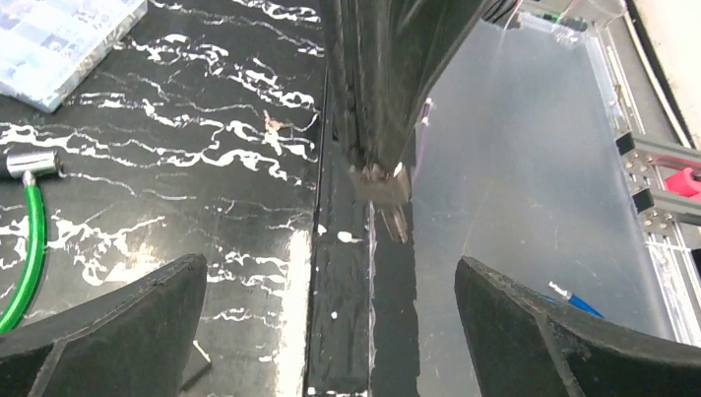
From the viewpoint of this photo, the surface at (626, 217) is 65.9 cm away.
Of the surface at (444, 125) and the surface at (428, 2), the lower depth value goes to the surface at (428, 2).
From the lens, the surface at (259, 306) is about 41.7 cm away.
